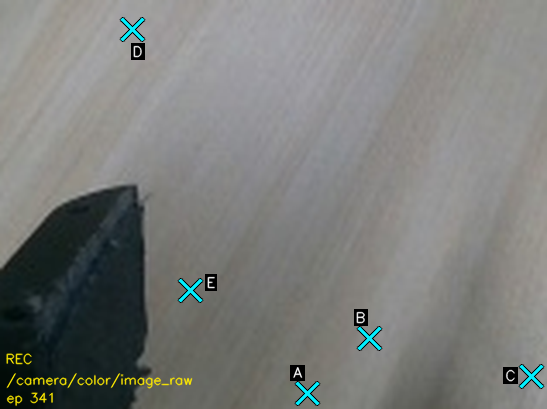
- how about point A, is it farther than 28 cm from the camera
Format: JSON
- {"answer": false}
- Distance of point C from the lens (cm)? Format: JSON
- {"answer_cm": 13.6}
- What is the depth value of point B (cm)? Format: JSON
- {"answer_cm": 14.3}
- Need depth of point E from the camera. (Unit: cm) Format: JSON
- {"answer_cm": 15.0}
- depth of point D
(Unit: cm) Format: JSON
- {"answer_cm": 18.3}
